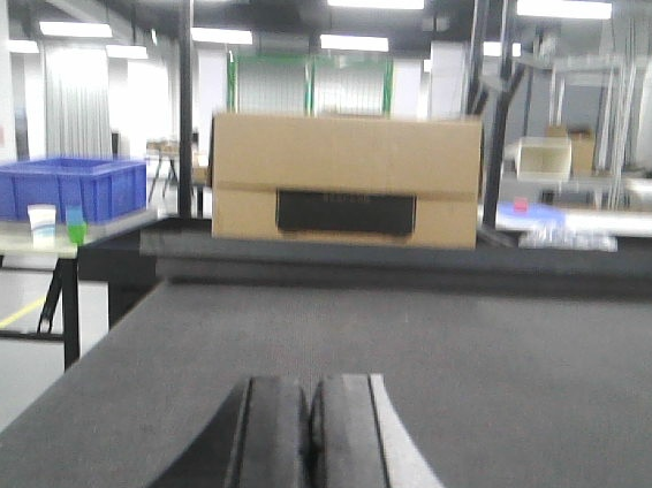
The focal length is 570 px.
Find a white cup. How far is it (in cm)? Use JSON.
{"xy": [42, 213], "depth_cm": 143.8}
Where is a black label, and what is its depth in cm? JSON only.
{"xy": [326, 212], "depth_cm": 99.2}
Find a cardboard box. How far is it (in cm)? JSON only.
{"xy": [326, 178], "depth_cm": 98.1}
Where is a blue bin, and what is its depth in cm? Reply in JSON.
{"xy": [108, 187], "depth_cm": 159.9}
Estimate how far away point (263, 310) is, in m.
0.853
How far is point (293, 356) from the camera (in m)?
0.679
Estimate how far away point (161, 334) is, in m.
0.742
